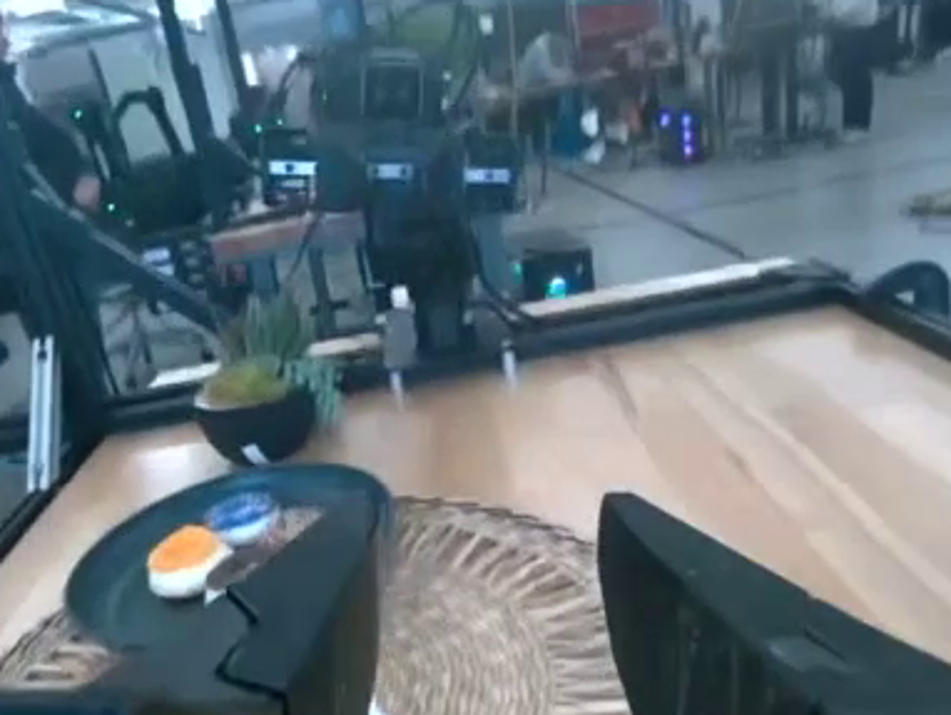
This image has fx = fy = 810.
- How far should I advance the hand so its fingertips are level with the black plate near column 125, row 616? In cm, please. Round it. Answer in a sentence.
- Looking down the gripper's axis, the fingertips are behind the black plate near column 125, row 616 by 29 centimetres.
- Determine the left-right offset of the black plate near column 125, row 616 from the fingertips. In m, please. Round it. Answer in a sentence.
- In the left-right direction, the black plate near column 125, row 616 is displaced from the claw by 0.17 metres to the left.
